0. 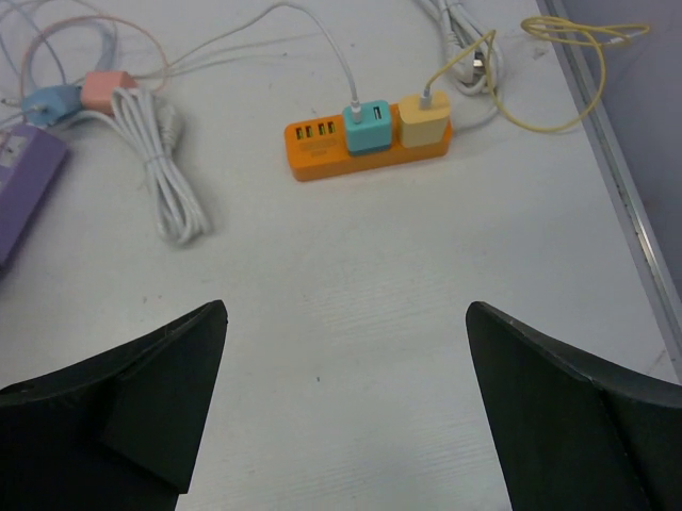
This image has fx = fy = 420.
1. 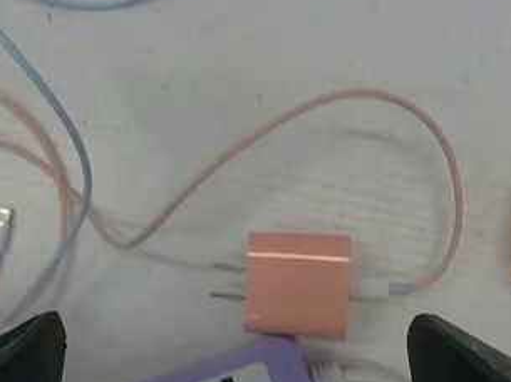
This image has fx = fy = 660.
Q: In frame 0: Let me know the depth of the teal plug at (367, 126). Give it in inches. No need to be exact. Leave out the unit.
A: 14
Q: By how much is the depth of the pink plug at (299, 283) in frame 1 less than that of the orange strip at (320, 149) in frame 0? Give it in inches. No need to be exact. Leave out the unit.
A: 5
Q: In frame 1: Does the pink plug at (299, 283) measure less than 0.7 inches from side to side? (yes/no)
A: no
